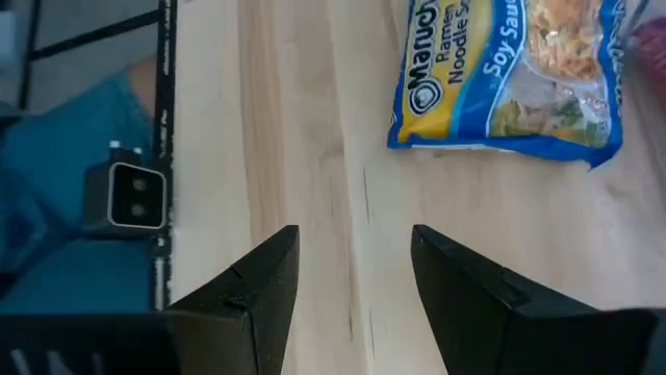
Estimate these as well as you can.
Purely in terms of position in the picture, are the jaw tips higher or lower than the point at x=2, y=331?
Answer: higher
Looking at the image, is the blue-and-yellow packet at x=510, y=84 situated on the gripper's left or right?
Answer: right
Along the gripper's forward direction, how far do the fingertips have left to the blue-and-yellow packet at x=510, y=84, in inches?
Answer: 3.0
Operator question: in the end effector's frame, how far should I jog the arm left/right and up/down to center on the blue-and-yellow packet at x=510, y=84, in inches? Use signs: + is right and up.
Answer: [3.0, 1.7]
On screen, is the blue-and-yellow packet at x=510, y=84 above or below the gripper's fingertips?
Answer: above
